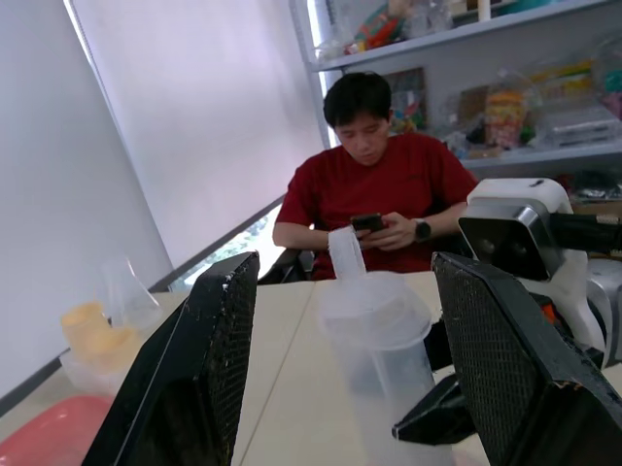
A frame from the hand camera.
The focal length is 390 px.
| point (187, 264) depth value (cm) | 108.8 |
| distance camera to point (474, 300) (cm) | 8.1 |
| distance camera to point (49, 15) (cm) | 80.8 |
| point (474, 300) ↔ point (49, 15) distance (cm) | 105.2 |
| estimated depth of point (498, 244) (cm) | 19.4 |
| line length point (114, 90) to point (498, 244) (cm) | 100.0 |
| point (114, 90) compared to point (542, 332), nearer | point (542, 332) |
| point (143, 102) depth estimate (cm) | 100.2 |
